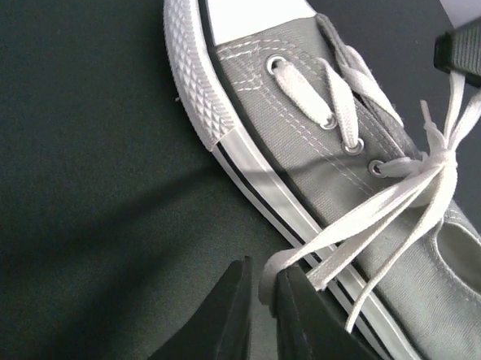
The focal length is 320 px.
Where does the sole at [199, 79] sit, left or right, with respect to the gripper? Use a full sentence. For alignment with the sole at [199, 79], the direction of travel is left.
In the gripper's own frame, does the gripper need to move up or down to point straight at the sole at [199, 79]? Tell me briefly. It's up in the gripper's frame.
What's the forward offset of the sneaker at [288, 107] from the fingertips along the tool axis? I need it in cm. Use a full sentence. The axial distance from the jaws to the sneaker at [288, 107] is 6.3 centimeters.
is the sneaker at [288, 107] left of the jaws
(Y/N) N
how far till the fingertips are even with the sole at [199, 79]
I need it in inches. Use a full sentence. Depth-wise, along the approach, the sole at [199, 79] lies in front of the fingers by 2.3 inches.
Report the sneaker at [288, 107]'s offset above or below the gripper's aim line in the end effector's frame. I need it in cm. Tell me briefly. The gripper should go 3.5 centimeters up.
